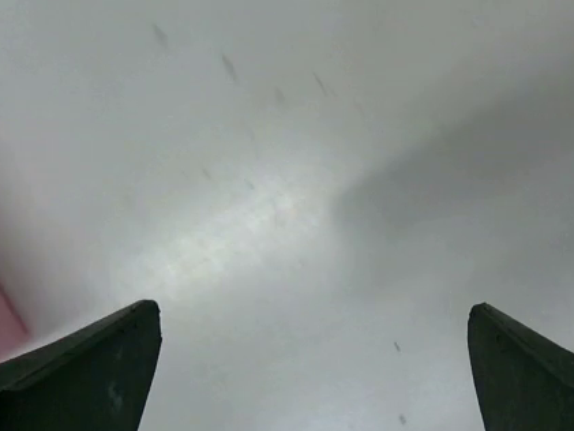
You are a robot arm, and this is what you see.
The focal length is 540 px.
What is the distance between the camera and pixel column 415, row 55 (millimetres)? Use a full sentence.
Along the camera's viewing axis, pixel column 415, row 55 is 229 mm out.

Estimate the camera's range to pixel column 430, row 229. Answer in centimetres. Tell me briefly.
Pixel column 430, row 229 is at a depth of 23.8 cm.

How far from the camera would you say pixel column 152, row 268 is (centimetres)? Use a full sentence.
From where the picture was taken, pixel column 152, row 268 is about 28.3 cm away.

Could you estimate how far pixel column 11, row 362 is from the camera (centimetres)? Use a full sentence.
The z-distance from the camera to pixel column 11, row 362 is 10.2 cm.

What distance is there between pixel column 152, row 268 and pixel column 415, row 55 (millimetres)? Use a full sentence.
The vector from pixel column 152, row 268 to pixel column 415, row 55 has a length of 166 mm.

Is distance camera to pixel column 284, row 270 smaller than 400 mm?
Yes.

